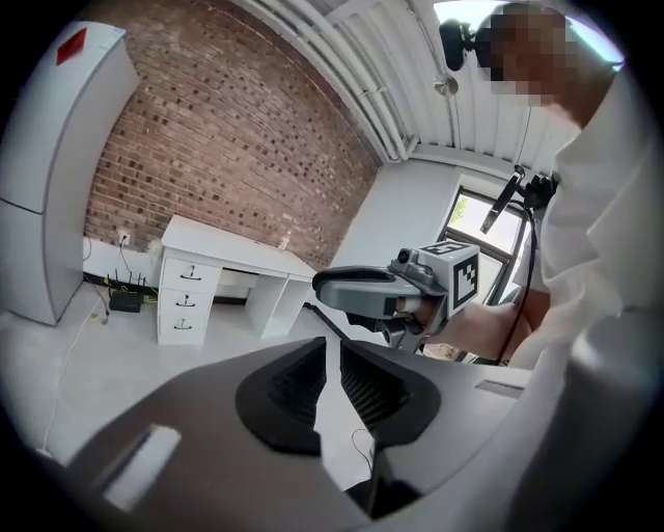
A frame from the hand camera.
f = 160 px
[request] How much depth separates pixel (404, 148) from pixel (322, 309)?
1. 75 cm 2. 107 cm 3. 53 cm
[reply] 1.
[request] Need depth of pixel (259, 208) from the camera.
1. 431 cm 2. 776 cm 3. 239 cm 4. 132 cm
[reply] 4.
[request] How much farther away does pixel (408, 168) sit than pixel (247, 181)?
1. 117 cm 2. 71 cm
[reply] 2.
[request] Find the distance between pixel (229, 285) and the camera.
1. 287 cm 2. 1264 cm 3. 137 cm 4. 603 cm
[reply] 3.
